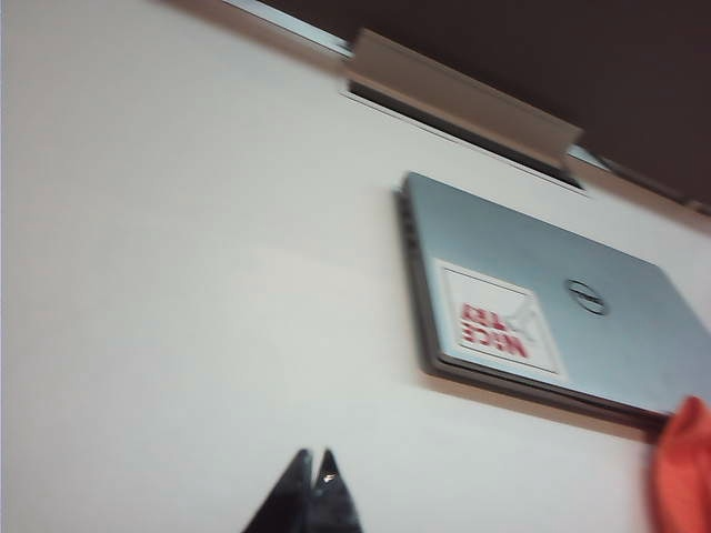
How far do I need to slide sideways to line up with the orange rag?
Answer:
right by 0.219 meters
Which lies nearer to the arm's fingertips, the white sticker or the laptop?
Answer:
the white sticker
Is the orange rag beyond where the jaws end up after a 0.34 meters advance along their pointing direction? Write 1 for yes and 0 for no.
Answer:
0
